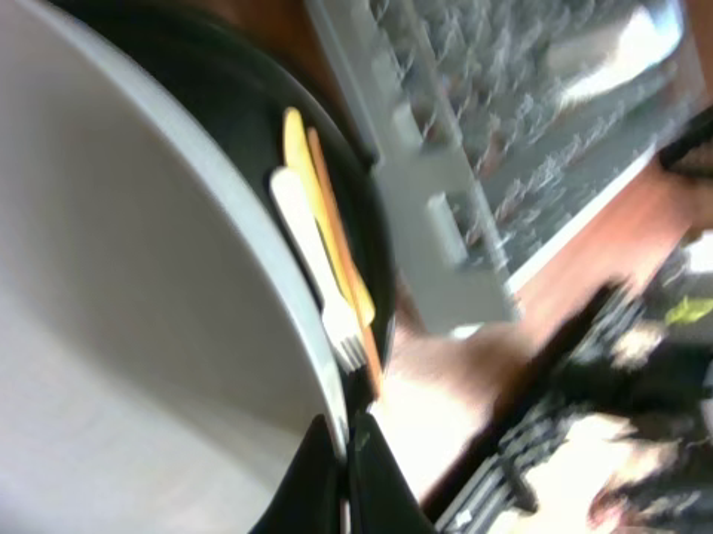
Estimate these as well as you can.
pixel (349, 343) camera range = 37.5 cm
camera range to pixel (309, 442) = 7.9 cm
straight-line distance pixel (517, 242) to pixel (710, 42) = 60.5 cm
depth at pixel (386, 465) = 7.1 cm
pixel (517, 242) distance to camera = 43.1 cm
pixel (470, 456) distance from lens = 47.5 cm
